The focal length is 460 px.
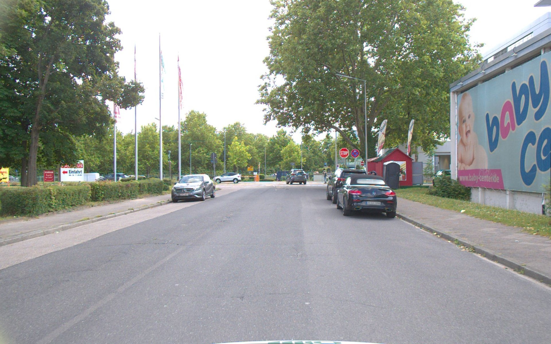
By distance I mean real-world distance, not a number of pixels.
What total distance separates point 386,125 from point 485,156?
54.8 ft

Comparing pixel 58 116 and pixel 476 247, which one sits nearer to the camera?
pixel 476 247

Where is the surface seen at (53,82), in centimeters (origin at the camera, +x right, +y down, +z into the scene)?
(-1686, -617, 3442)

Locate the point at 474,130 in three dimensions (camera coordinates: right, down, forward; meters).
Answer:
(12.17, -2.32, 29.00)

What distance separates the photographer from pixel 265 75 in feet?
161

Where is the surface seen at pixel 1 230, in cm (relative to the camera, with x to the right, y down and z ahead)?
(-786, 163, 1307)

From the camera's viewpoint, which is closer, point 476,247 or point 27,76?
point 476,247

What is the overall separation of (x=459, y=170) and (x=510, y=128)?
7.97 metres

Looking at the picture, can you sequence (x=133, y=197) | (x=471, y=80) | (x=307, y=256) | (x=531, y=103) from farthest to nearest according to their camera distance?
1. (x=471, y=80)
2. (x=133, y=197)
3. (x=531, y=103)
4. (x=307, y=256)

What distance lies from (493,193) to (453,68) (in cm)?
1376

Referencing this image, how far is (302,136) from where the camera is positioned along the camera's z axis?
50.2 meters

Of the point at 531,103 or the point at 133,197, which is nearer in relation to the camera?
the point at 531,103

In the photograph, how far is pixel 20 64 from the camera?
37.0 m

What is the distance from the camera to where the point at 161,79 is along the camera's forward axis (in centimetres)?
3713

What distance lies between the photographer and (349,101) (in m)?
44.1

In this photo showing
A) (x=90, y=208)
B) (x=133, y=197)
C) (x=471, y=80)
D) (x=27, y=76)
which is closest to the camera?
(x=90, y=208)

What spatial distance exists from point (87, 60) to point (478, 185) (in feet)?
98.5

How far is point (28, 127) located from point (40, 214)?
27.2 metres

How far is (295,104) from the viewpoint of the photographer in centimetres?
4194

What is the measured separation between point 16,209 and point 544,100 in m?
21.8

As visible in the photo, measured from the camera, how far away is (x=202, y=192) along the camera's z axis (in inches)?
997

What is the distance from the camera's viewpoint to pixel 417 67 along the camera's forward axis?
3838 centimetres

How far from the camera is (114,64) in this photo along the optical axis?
3515 centimetres
